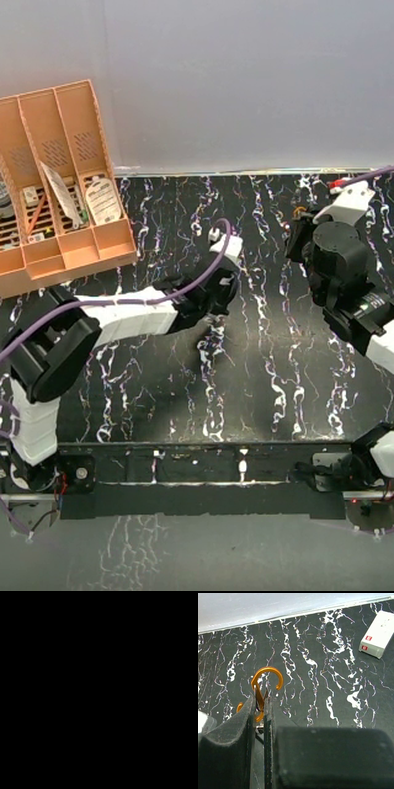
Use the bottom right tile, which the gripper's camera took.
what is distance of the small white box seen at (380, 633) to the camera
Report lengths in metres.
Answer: 0.439 metres
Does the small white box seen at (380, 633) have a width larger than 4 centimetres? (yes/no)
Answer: yes
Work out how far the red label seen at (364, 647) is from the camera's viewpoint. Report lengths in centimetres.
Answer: 45.0 centimetres
